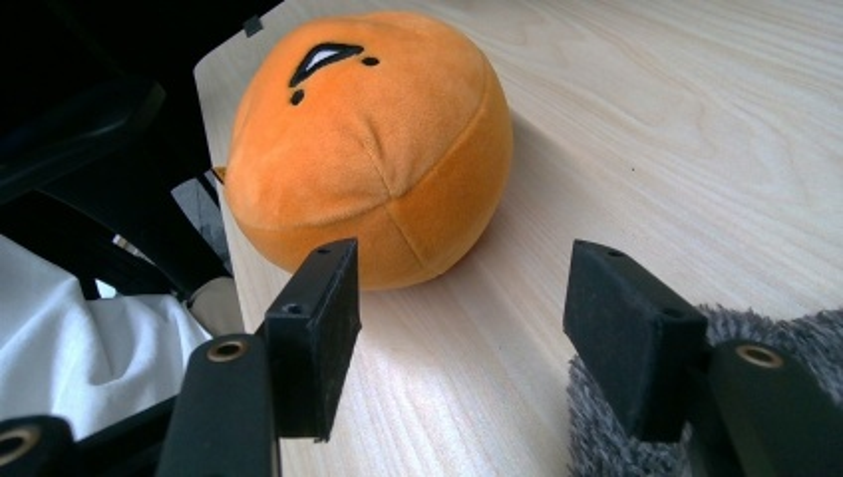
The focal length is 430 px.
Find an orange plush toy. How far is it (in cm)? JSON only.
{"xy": [368, 140], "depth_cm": 13.2}
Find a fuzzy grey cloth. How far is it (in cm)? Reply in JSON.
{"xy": [597, 438], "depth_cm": 12.9}
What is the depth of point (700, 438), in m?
0.065
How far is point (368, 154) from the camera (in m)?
0.132
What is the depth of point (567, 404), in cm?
15.2
